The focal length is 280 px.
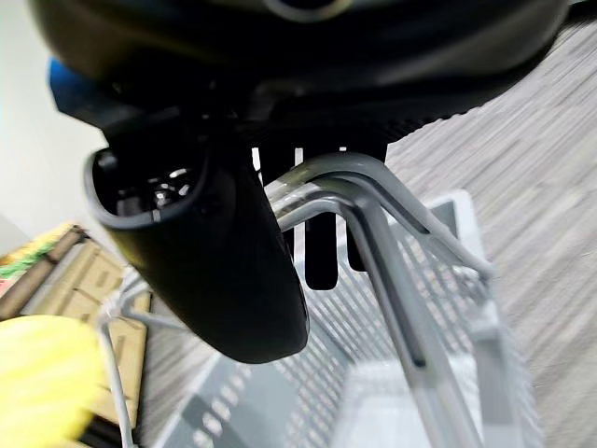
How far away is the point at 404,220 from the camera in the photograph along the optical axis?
10.9 cm

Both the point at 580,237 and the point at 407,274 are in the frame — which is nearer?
the point at 407,274

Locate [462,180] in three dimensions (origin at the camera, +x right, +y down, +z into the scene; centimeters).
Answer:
(66.2, -21.4, 113.5)

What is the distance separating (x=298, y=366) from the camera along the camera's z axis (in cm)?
39.5

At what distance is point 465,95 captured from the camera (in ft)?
0.175

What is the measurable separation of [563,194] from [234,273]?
111.7 cm

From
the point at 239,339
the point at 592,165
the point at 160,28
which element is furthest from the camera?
the point at 592,165

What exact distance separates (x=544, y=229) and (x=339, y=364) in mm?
742

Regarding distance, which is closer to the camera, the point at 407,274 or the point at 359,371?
the point at 407,274

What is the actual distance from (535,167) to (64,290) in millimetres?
1853

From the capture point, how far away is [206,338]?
78 mm

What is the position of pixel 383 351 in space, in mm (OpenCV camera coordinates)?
(133, 181, 434)

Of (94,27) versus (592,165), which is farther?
(592,165)

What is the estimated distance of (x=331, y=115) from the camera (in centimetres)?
5.6

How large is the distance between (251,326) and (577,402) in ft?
2.355

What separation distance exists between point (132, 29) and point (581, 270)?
92.1 cm

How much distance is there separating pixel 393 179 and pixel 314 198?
2.8 cm

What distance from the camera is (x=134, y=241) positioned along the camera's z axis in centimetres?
5.5

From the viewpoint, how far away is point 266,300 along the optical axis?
73mm

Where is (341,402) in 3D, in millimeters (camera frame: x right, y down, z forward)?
(67, 256, 428)

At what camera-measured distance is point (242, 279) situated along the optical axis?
66 mm

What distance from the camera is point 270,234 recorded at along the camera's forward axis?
0.068m

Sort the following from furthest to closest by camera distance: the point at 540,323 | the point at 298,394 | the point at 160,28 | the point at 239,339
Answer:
the point at 540,323 → the point at 298,394 → the point at 239,339 → the point at 160,28
